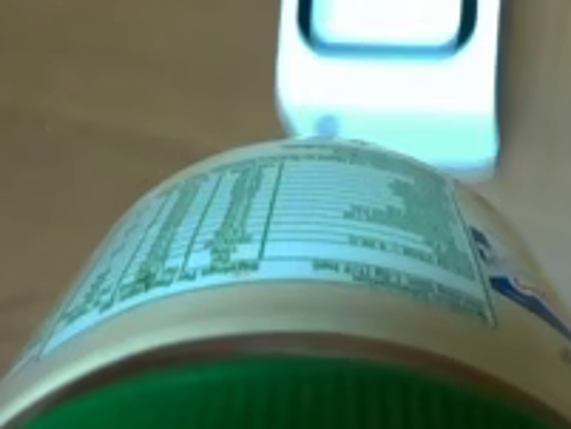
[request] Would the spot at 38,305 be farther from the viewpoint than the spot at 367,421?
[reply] Yes
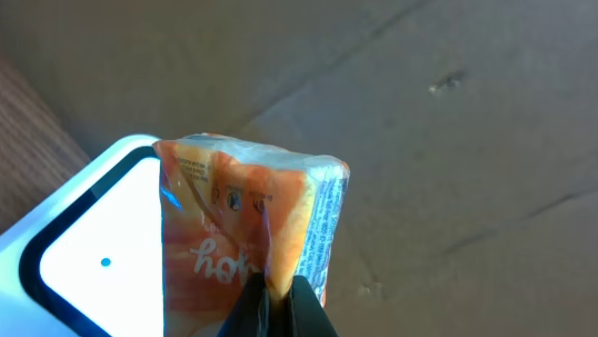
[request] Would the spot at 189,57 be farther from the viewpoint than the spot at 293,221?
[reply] Yes
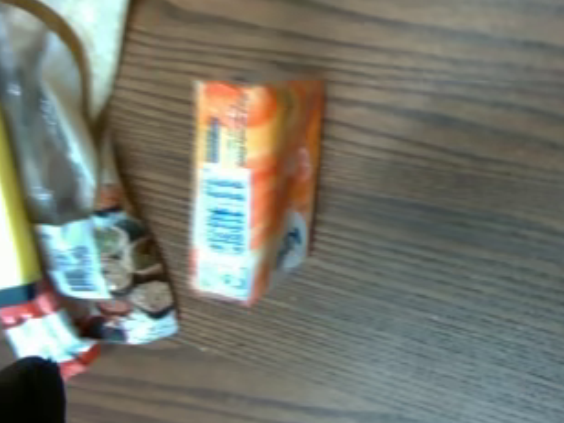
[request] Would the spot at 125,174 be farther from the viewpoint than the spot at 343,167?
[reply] Yes
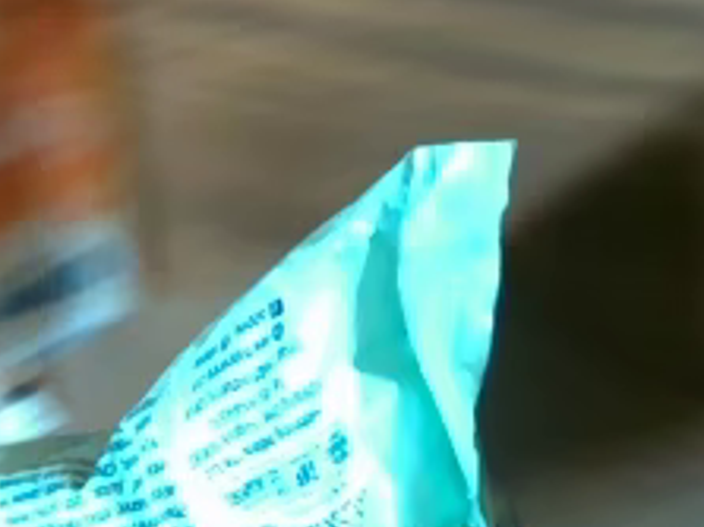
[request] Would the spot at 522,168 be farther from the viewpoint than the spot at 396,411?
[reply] Yes
